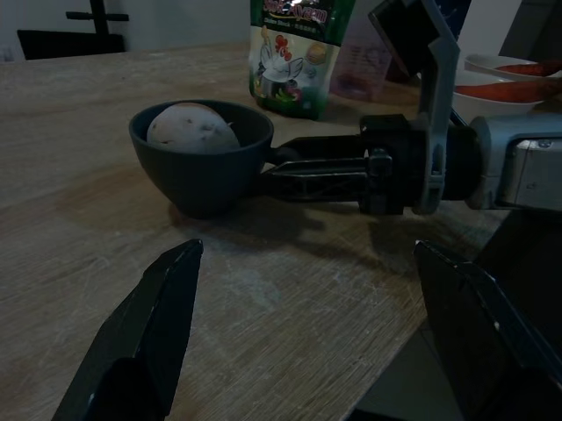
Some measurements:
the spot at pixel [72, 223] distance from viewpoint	24.4 cm
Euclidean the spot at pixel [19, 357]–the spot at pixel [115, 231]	9.6 cm
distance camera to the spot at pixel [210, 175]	21.5 cm
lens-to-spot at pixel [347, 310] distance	20.4 cm
